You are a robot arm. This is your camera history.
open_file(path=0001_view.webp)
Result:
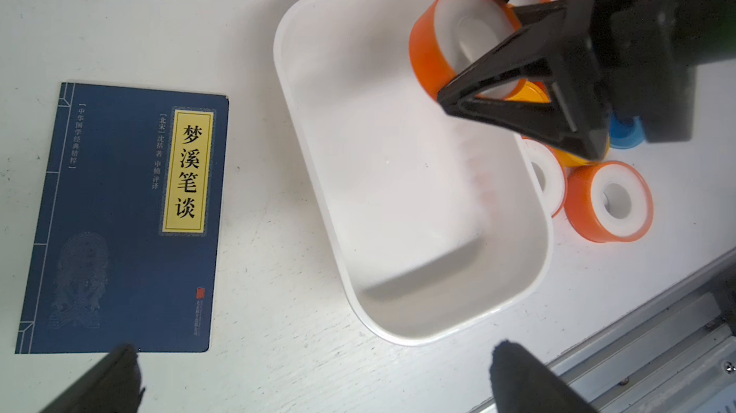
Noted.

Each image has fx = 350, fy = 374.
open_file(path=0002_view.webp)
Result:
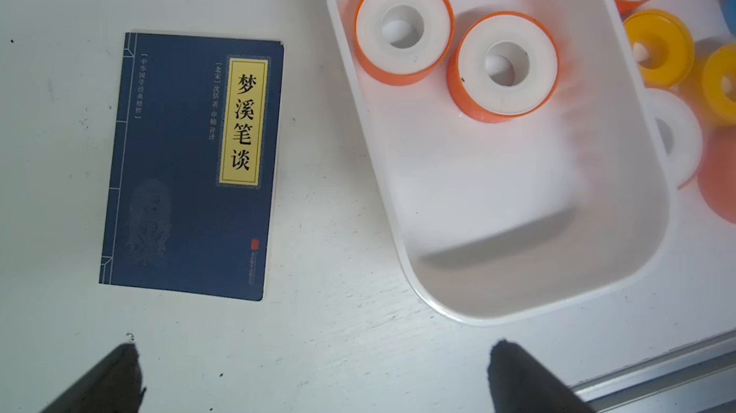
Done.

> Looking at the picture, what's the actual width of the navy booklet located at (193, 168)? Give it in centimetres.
12.7
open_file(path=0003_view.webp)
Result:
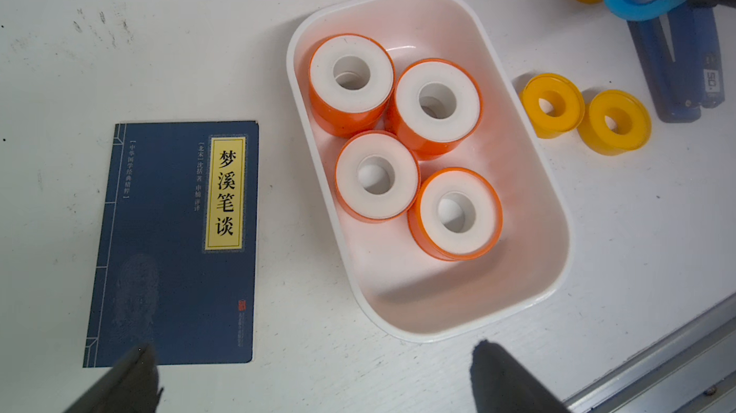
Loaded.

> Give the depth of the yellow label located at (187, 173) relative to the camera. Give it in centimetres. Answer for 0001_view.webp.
27.7
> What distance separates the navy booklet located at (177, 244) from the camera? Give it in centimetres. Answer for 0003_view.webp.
28.8
